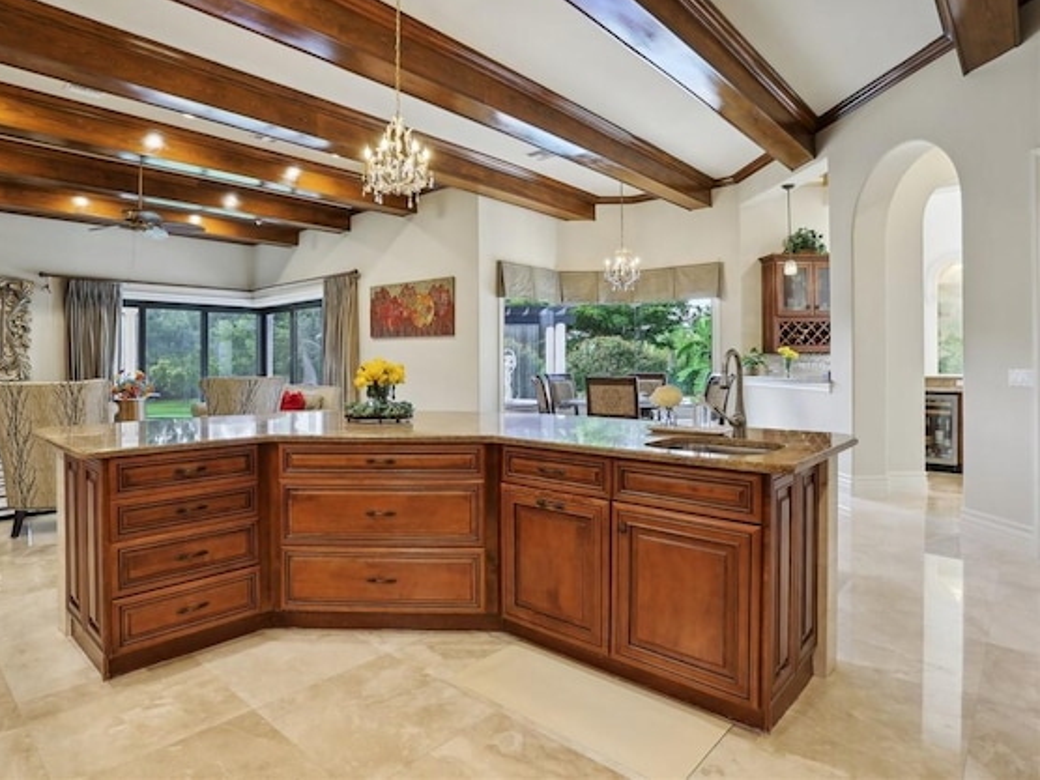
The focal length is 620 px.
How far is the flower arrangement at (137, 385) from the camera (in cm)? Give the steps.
Endpoints: (111, 389), (154, 386)
Real size ≈ 34.3 cm
Apparent size = sqrt((154 - 111)^2 + (389 - 386)^2) = 43 px
Distance = focal length * real size / apparent size = 620 * 34.3 / 43 = 494.6 cm
